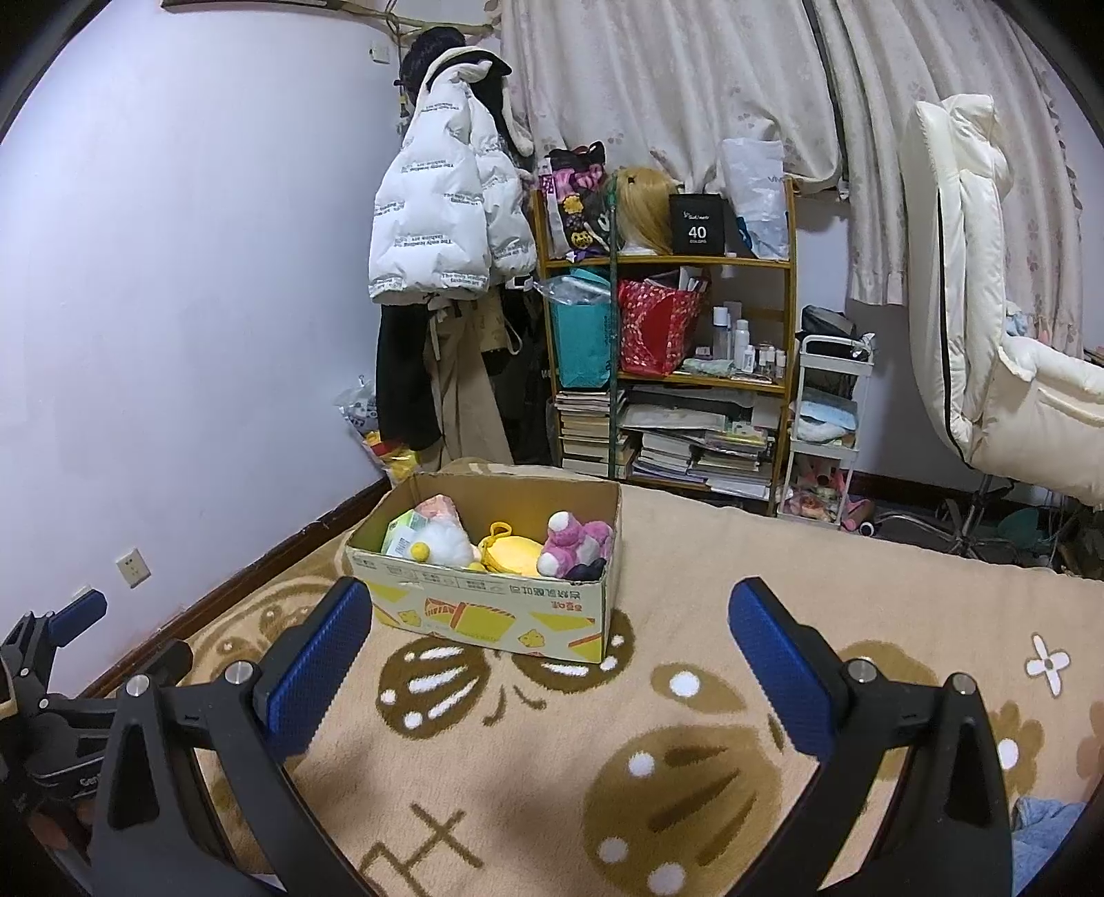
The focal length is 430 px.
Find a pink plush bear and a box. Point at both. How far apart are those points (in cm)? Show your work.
Pink plush bear: at (573, 543), depth ≈ 38.1 cm
Box: at (523, 615), depth ≈ 33.9 cm
Gap across the image ≈ 6.9 cm
Depth gap = 38.1 − 33.9 = 4.2 cm
Straight-line distance = √(gap across the image² + depth gap²) = √(6.9² + 4.2²) = 8.1 cm
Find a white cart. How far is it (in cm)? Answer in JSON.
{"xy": [860, 366], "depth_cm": 79.6}
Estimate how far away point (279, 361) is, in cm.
105.9
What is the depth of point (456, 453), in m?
1.336
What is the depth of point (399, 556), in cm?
37.4
